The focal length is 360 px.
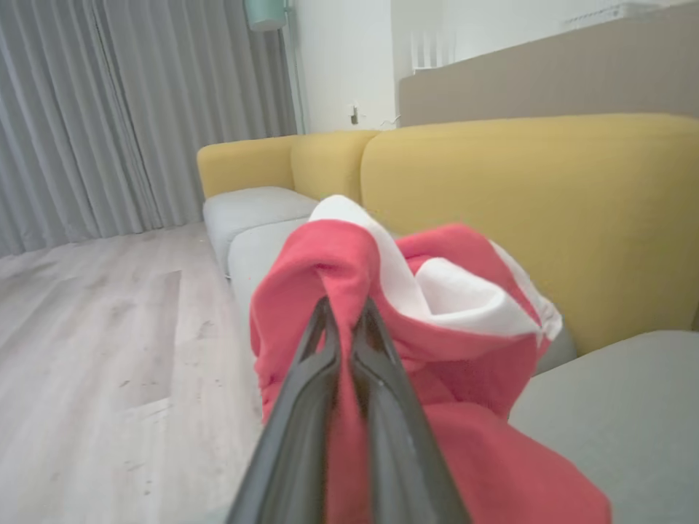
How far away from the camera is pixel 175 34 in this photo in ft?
9.612

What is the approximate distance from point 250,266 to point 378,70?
134.7cm

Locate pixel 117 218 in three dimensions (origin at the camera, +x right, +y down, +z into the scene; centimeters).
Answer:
(-204.8, -38.4, 310.1)

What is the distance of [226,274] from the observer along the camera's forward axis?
1616 millimetres

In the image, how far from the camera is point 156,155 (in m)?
3.099

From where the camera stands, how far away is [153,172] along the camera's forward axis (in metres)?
3.123

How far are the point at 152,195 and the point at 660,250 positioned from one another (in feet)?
11.441

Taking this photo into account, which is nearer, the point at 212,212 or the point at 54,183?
the point at 212,212

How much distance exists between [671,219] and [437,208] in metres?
0.565

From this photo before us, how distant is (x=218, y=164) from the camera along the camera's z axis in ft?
8.367

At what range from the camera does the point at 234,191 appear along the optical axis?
2379 mm

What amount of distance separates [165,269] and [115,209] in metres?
1.416

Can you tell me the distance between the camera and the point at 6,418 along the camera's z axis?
99.7cm

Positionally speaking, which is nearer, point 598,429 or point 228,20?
point 598,429

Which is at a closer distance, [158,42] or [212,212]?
[212,212]

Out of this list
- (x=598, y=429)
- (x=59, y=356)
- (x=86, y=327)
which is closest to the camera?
(x=598, y=429)

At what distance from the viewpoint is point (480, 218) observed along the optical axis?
0.914 metres

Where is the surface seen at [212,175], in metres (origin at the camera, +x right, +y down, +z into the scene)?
(-0.978, -0.624, 2.564)

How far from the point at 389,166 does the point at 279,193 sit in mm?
962

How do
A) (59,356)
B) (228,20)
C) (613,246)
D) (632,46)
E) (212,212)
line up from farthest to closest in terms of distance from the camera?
(228,20), (212,212), (59,356), (632,46), (613,246)

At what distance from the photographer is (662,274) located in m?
0.642

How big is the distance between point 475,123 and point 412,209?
324mm

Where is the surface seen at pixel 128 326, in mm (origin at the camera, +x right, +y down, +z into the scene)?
(-945, 276, 1484)
